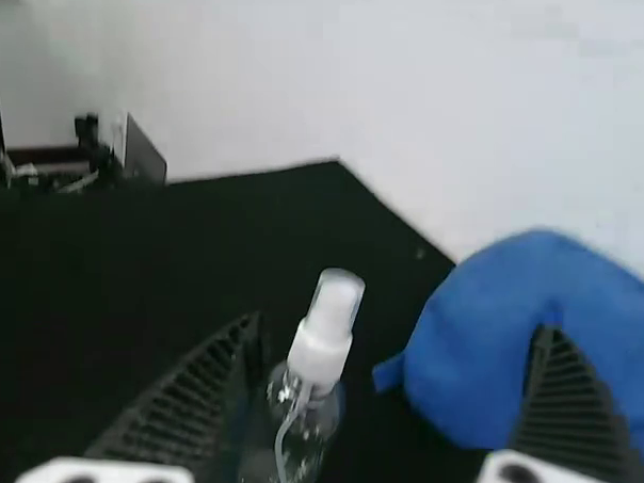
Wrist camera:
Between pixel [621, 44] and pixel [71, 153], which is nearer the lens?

pixel [621, 44]

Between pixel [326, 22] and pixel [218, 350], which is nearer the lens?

pixel [218, 350]

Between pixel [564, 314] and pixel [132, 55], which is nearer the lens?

pixel [564, 314]

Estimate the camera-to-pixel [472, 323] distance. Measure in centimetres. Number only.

28.7

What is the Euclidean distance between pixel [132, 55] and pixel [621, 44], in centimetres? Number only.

100.2

